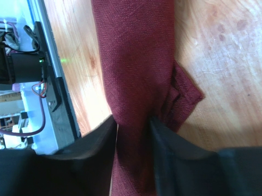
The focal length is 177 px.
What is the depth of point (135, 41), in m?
0.11
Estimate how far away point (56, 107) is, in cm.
37.2
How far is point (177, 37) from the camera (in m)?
0.12
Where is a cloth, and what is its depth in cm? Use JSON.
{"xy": [135, 61], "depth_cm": 11.6}
